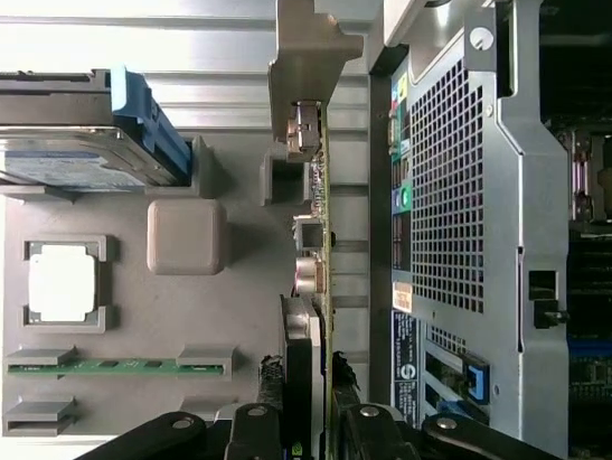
I need the actual distance from the point at [255, 157] to the point at [45, 120], not the on-screen one. Answer in inches. 6.7 inches
How far away does the point at [123, 456] sit from the point where this was shot? Answer in inches. 3.3 inches
camera to the point at [141, 237] longer than camera to the point at [515, 3]? Reply YES or NO. YES
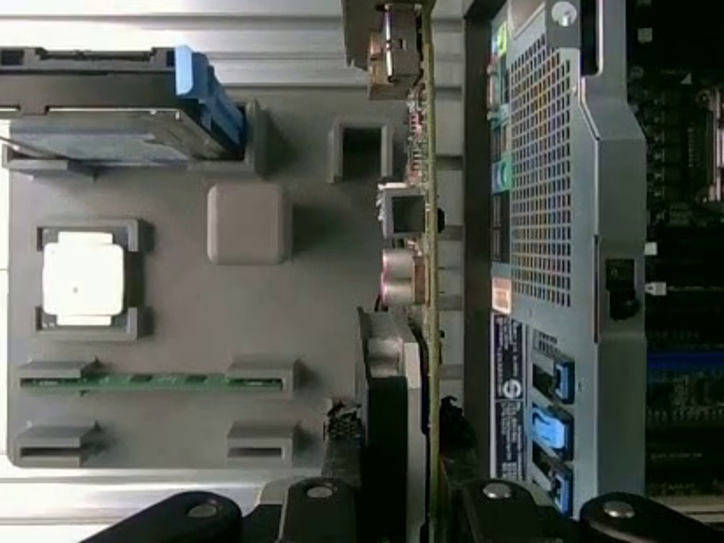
I need the actual distance from the point at [187, 36] to the point at [359, 297], not the on-screen one. Answer in inches. 7.0 inches
How far away does the point at [239, 317] sit from the point where this was shot? Answer in inches. 15.3 inches
camera to the point at [187, 36] longer than camera to the point at [157, 102]? Reply YES or NO. YES
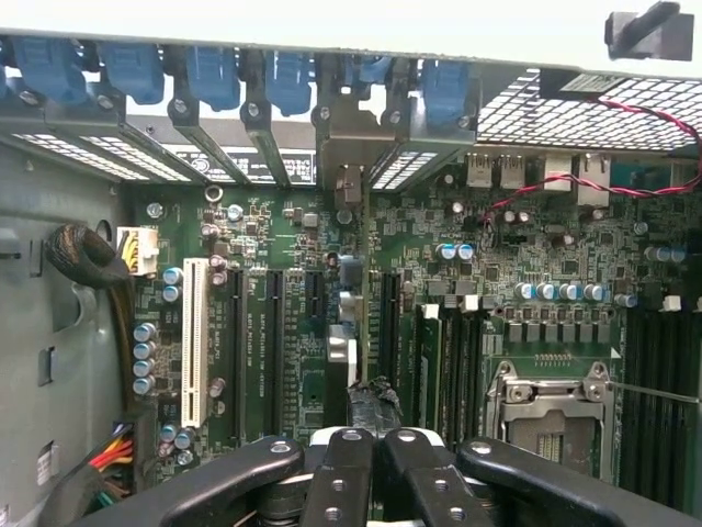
I need the actual distance from the point at [663, 468] to the point at [593, 350], not the on-screen one. Answer in inches. 3.2 inches
How far away does the point at [436, 288] sit from the point where this was shot? Answer in inches. 9.3 inches
camera to the point at [643, 299] longer than camera to the point at [33, 258]? Reply YES or NO. YES
